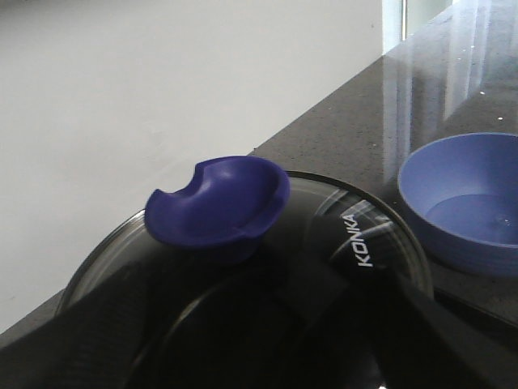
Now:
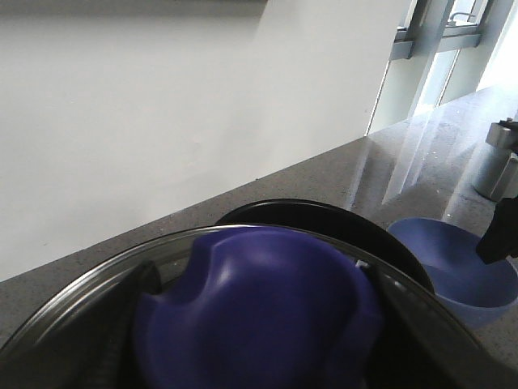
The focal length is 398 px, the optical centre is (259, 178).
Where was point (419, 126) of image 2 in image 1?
[450, 22]
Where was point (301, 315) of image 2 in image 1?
moved
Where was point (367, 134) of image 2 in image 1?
[385, 51]
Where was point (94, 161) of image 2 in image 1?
[24, 193]
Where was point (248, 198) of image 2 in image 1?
hidden
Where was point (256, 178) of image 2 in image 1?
[255, 148]
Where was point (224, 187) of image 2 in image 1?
hidden
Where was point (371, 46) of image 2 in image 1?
out of view
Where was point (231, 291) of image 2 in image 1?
moved
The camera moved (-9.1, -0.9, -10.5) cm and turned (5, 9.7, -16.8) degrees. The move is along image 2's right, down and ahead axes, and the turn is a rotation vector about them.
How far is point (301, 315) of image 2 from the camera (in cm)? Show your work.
In image 1: it moved, so can't triangulate
Estimated depth ≈ 9.1 cm
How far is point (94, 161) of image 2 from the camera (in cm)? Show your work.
In image 1: (24, 193)
Lens distortion: small
Without the rotation = (24, 193) rotated by (-5, -9.7, 16.8) degrees = (-76, 143)
Parallax in x = -76 − 94 = -170 px
Pixels from centre = -76 − 259 = -335 px
Depth = (focal length × move right − pixels from centre × move ahead) ÷ parallax = (398 × (-9.1) − (-335) × (-10.5)) ÷ (-170) = (-3621.8 − 3517.5) ÷ (-170) = -7139.3 ÷ (-170) = 42.0 cm
